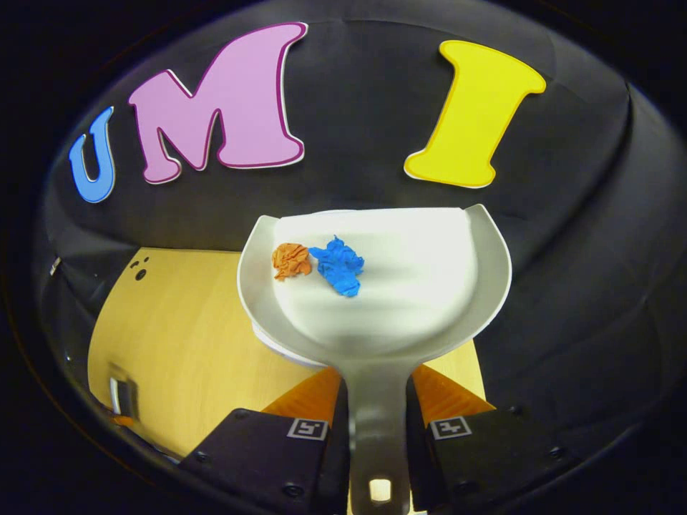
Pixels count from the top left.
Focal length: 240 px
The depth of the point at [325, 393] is 3.7 inches.
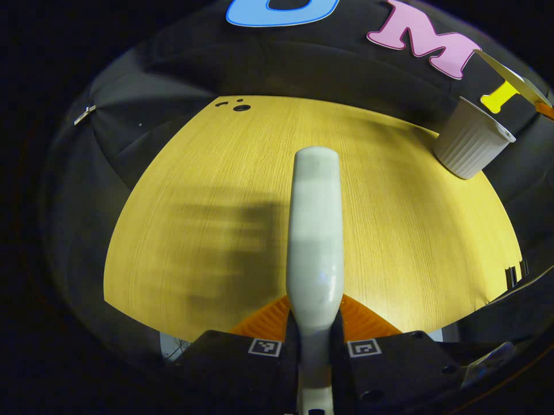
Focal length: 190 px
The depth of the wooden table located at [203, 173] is 13.4 inches.
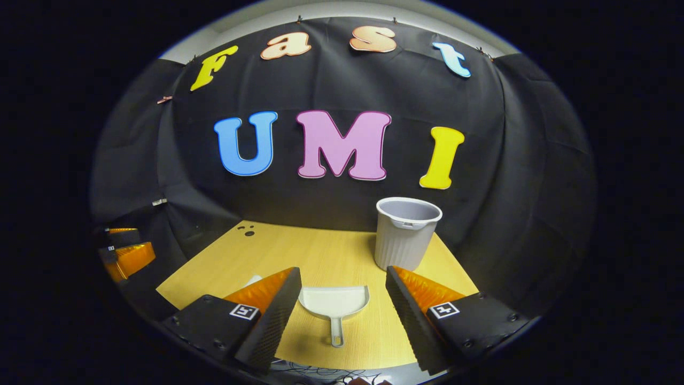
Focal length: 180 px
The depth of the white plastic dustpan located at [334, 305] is 15.5 inches.
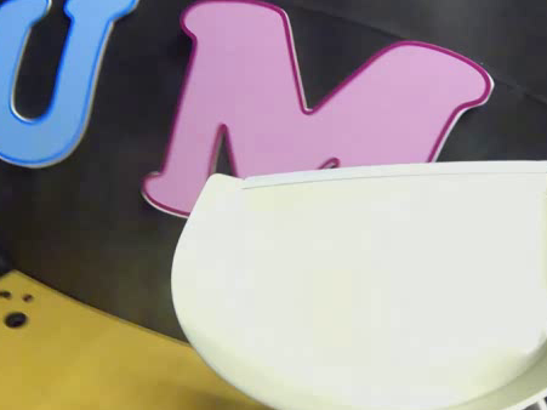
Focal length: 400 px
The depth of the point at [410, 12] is 13.9 inches.
